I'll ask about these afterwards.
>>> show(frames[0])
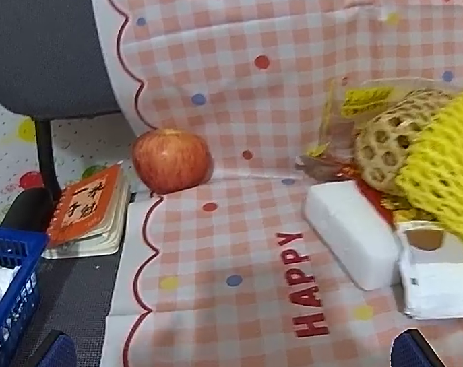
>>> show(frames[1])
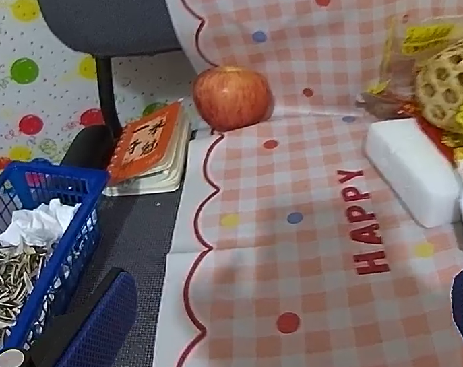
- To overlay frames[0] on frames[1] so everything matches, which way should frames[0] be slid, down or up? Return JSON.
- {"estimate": "up"}
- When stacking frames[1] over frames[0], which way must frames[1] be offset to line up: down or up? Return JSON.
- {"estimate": "down"}
